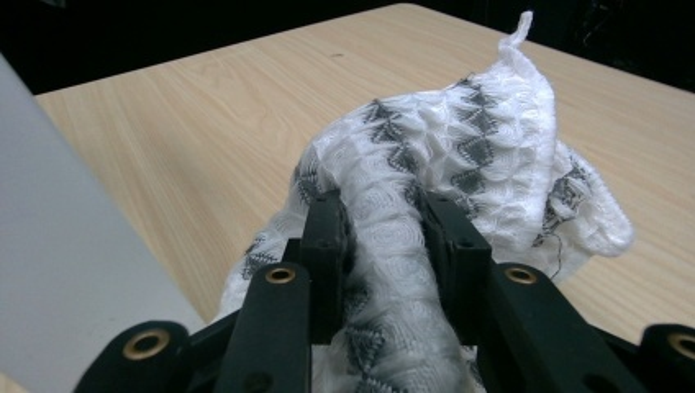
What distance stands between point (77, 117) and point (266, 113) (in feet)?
0.570

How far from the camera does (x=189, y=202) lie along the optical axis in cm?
24.3

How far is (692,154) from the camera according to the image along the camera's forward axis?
0.277m

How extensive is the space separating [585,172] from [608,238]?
2.3cm

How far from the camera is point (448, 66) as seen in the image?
39.8 centimetres

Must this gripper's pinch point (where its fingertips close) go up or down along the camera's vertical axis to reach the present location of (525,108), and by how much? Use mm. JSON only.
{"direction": "up", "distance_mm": 33}

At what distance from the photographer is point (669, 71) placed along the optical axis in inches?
57.62

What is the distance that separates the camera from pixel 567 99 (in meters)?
0.343

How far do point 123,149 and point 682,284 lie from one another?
38.5 centimetres

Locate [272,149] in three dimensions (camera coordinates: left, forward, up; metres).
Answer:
(0.059, 0.285, 0.037)

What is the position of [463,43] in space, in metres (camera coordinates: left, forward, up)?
(-0.147, 0.449, 0.194)

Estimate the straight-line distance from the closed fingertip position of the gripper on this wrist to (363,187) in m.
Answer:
0.021

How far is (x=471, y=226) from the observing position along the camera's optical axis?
7.9 centimetres

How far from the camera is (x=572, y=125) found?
1.013ft

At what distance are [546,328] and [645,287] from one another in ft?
0.635

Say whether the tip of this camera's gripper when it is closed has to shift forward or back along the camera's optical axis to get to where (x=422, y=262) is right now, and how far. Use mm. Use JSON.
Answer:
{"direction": "back", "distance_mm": 33}

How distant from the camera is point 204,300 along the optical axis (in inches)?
7.36

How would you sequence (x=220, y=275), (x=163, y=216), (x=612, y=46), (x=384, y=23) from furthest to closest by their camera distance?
(x=612, y=46) > (x=384, y=23) > (x=163, y=216) > (x=220, y=275)

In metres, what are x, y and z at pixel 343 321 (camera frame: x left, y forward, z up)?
(0.001, 0.076, -0.027)

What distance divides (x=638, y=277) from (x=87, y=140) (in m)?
0.405

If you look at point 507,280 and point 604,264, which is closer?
point 507,280

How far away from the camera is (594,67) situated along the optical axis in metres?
0.393

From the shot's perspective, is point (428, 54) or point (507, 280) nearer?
point (507, 280)

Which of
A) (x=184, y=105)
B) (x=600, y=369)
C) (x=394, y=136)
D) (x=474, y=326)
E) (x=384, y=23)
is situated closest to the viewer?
(x=600, y=369)

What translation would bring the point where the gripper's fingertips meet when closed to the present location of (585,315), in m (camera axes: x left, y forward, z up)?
(-0.113, 0.068, -0.054)

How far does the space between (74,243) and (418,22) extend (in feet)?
1.732

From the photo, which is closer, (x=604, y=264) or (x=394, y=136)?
(x=394, y=136)
